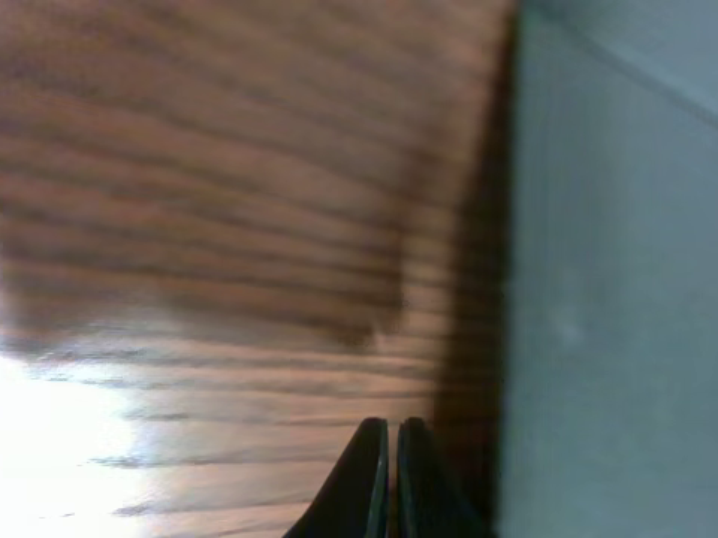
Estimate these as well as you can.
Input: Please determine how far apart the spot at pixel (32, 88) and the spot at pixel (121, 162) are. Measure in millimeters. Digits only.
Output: 13
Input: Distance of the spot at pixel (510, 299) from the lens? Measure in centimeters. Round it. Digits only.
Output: 12
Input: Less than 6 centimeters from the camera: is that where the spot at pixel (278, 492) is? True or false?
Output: false
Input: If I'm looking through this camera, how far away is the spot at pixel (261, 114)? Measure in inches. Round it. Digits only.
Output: 3
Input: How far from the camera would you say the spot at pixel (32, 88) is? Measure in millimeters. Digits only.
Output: 65
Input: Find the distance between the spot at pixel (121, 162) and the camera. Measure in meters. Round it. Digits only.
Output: 0.07
